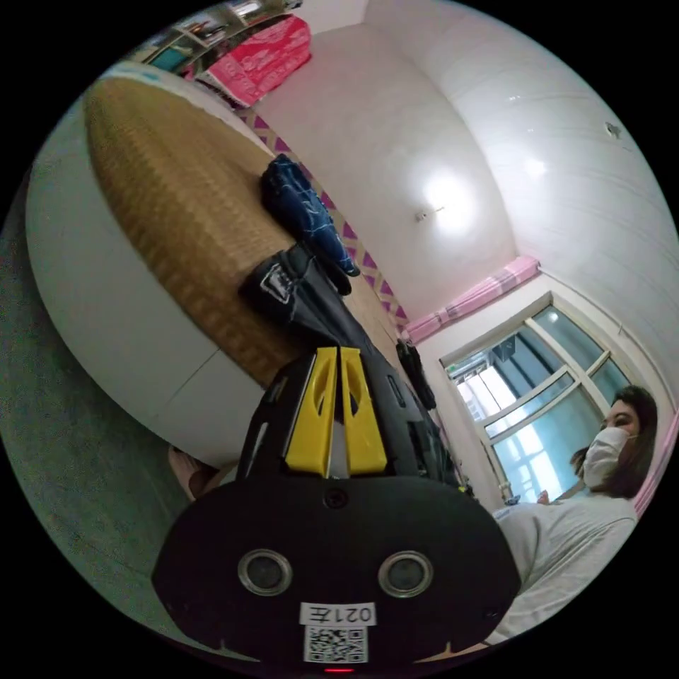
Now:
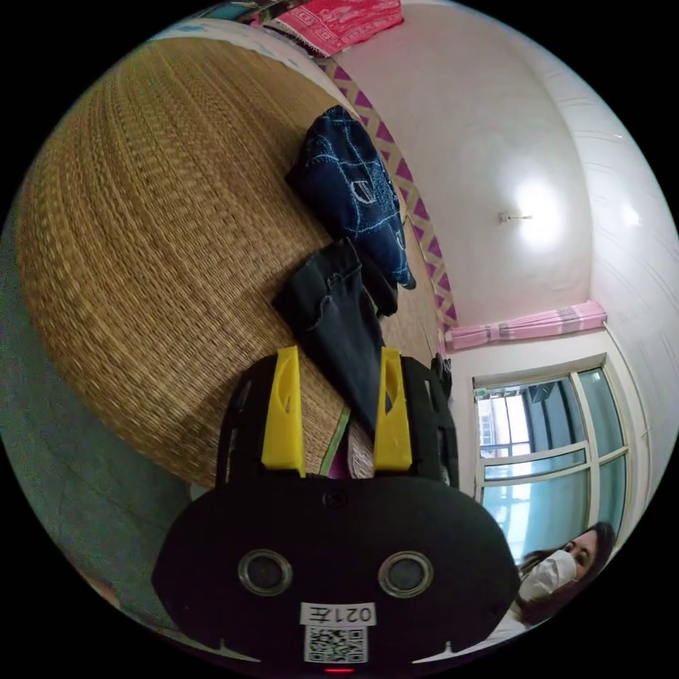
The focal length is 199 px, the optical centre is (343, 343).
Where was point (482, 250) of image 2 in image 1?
[409, 250]
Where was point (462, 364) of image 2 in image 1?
[425, 352]
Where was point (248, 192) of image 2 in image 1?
[248, 206]
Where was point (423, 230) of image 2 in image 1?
[355, 249]
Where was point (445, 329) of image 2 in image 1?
[400, 329]
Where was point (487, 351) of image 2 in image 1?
[443, 333]
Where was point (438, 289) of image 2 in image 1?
[383, 296]
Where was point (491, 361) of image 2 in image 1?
[449, 340]
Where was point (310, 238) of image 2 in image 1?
[284, 237]
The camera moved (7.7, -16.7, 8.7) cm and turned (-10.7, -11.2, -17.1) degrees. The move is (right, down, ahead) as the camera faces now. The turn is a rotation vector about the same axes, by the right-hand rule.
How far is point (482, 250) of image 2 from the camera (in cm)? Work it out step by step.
In image 1: (409, 250)
Lens distortion: too large to triangulate
Estimated depth: about 162.6 cm
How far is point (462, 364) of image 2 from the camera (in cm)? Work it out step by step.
In image 1: (425, 352)
Lens distortion: too large to triangulate
Estimated depth: about 201.1 cm
